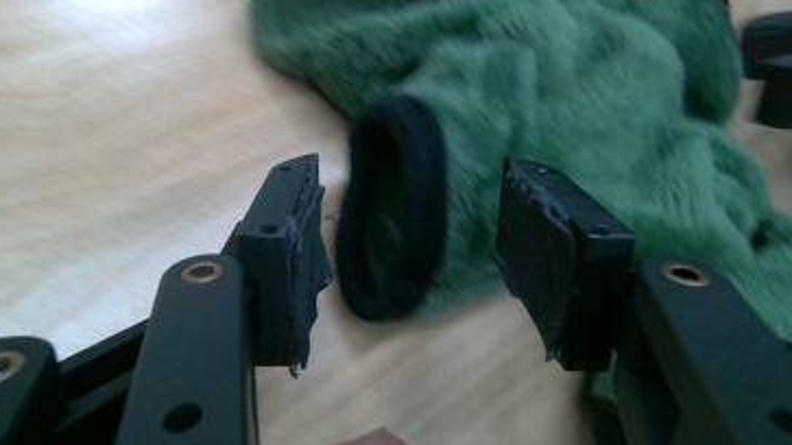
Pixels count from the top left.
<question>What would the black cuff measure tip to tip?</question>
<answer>52 mm</answer>
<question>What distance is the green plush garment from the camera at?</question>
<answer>115 mm</answer>
